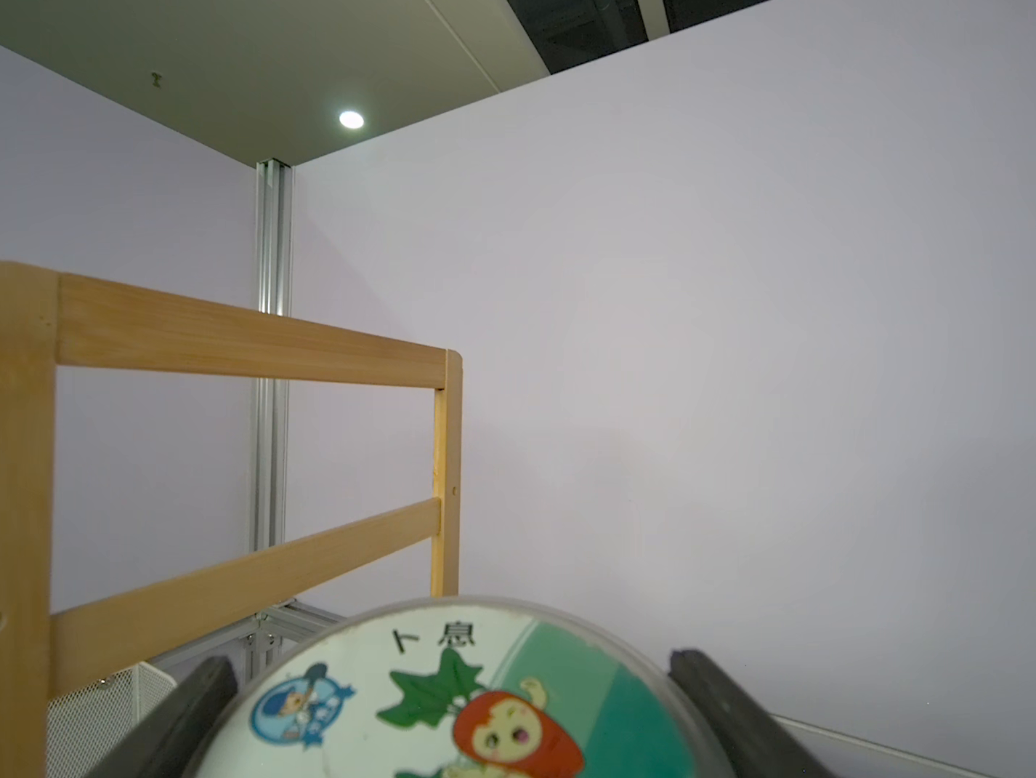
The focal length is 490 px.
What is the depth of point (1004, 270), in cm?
30.9
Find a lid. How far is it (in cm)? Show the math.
Position in the image: (460, 722)
Endpoints: (219, 722), (702, 722)
Size in pixels = 702 − 219 = 483 px
True size ≈ 7.9 cm
Depth = focal length × true size / size in pixels = 490 × 7.9 / 483 = 8.0 cm
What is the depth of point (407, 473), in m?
0.545
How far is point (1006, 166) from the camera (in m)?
0.309
